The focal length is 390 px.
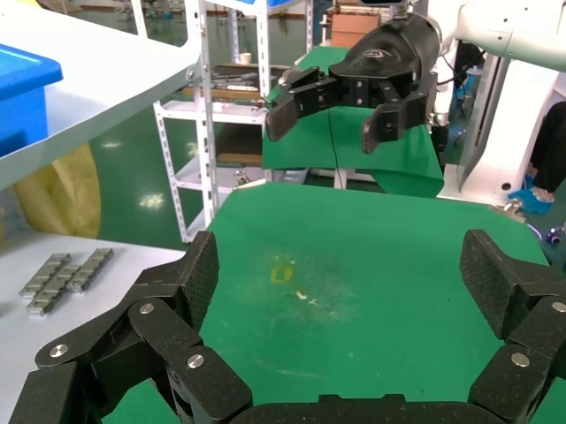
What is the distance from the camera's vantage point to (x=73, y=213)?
2.627ft

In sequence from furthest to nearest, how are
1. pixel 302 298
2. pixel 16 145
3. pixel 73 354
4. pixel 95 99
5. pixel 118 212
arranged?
pixel 118 212, pixel 302 298, pixel 95 99, pixel 16 145, pixel 73 354

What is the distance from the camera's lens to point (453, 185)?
6.238 ft

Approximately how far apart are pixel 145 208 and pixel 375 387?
1.858 meters

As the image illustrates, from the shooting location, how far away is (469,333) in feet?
1.612

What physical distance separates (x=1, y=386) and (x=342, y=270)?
0.479 meters

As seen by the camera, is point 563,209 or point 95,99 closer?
point 95,99

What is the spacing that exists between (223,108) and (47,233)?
819mm

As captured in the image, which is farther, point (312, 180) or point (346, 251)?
point (312, 180)

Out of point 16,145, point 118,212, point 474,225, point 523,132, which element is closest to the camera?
point 16,145

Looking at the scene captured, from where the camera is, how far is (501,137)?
162.4 cm

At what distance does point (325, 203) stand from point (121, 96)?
42.0 cm

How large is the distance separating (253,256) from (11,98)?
391 mm

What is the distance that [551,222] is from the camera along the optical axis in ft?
6.591

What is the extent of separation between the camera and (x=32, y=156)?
31.3cm

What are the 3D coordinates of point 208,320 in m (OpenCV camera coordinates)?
(-0.097, 0.143, 0.512)

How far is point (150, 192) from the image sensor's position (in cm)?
220.8

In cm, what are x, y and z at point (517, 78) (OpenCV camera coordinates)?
(95.9, -54.8, 150.0)

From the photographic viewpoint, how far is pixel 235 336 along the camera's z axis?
490 millimetres

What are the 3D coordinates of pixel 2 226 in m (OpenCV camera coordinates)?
(-0.523, 0.028, 0.754)

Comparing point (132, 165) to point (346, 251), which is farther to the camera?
point (132, 165)

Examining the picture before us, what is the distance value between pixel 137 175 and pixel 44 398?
2422 millimetres

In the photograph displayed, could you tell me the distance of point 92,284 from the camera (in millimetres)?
681
